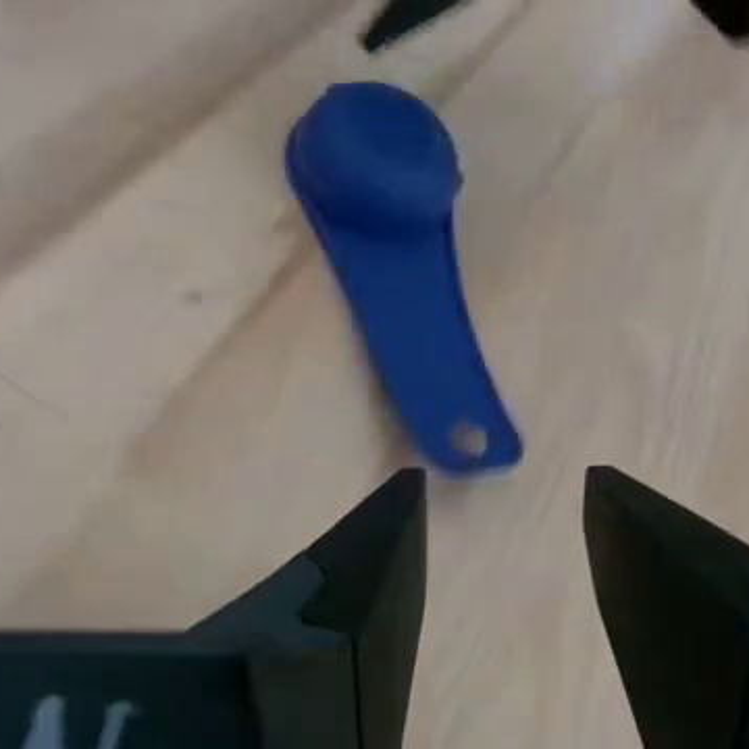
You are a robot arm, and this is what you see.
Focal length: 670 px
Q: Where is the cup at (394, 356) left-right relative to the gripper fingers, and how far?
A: 22 millimetres left
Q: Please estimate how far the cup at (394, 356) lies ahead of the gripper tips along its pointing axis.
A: 73 millimetres
